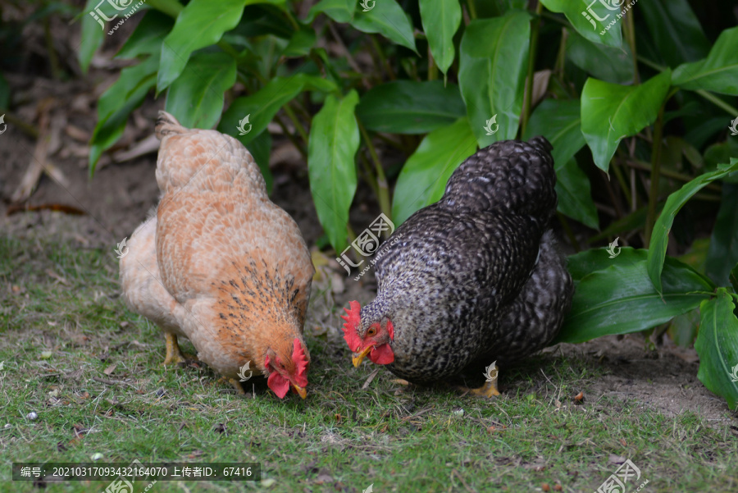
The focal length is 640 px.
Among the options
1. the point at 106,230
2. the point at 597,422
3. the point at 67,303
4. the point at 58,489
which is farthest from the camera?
the point at 106,230

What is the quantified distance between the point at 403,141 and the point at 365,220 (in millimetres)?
851

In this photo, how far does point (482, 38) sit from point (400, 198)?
1048mm

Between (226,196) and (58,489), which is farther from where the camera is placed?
(226,196)

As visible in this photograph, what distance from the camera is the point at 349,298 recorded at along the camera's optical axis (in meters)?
4.61

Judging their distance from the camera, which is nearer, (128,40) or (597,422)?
(597,422)

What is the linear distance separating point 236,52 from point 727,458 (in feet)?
11.8

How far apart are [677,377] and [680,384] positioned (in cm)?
11

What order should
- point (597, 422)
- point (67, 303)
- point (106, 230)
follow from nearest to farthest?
point (597, 422) < point (67, 303) < point (106, 230)

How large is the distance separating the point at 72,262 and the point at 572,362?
3.56 metres

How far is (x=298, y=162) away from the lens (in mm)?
5938

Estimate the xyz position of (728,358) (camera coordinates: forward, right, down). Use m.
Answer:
(3.12, 1.76, 0.55)

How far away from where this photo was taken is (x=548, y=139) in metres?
3.90

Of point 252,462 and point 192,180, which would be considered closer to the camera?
point 252,462

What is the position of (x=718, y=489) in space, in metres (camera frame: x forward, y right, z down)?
(2.52, 1.39, 0.96)

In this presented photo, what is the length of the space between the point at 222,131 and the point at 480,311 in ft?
6.91

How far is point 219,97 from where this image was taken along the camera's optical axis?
404 cm

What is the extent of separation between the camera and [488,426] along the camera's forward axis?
3027 millimetres

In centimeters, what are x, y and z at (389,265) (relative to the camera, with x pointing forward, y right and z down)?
(331, 10, 10)

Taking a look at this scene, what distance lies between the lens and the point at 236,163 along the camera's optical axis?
3.58 meters

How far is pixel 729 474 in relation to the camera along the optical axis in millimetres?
2615

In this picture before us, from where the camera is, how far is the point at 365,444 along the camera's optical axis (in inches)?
114

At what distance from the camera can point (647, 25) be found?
4.64 meters
